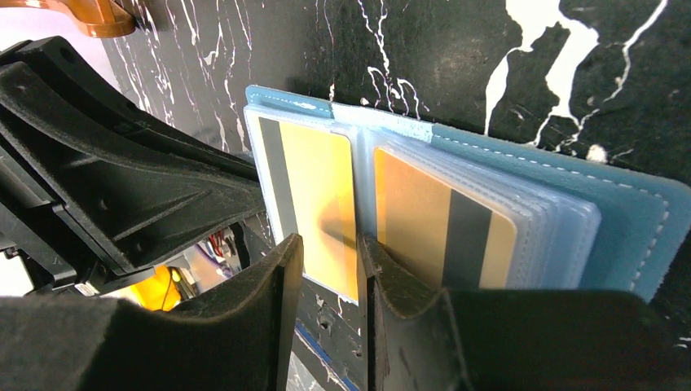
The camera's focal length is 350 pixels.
* **the spot at pixel 208,354 depth value (mm):** 53
* **deeper of the spot at pixel 476,245 and the tan-orange card at pixel 318,171:** tan-orange card at pixel 318,171
* **distant one of the spot at pixel 21,109, the spot at pixel 335,287:** spot at pixel 335,287
